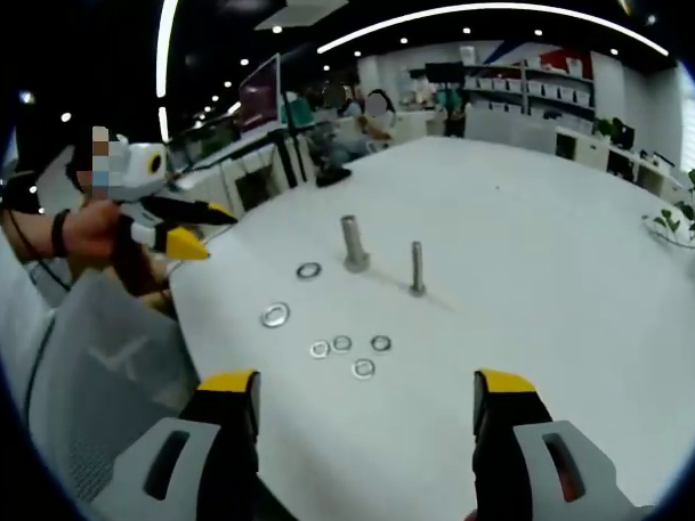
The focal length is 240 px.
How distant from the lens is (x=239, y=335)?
0.249 metres

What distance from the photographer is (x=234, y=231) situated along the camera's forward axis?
19.66 inches

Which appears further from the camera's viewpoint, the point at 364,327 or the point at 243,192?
the point at 243,192

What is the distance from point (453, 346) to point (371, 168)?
0.600 metres

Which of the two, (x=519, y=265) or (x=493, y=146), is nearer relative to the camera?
(x=519, y=265)

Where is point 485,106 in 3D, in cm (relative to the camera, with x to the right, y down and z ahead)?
(229.9, -265.5, 300.7)

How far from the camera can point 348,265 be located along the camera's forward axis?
1.001ft

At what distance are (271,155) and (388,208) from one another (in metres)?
2.002

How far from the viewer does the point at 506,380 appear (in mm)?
70

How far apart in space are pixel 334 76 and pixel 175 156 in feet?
10.796

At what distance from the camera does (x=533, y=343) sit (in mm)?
162

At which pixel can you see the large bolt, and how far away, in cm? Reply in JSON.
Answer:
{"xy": [353, 244], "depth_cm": 28.2}

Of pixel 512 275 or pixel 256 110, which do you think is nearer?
pixel 512 275

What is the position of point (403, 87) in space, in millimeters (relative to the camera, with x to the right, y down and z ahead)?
(910, -2968, 3278)

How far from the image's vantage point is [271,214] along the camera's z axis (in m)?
0.527

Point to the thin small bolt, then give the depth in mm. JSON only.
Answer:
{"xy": [419, 270], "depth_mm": 229}

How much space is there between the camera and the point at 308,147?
2.488 metres

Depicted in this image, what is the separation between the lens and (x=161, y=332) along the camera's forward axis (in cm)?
25.6

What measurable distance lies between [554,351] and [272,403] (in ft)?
0.844
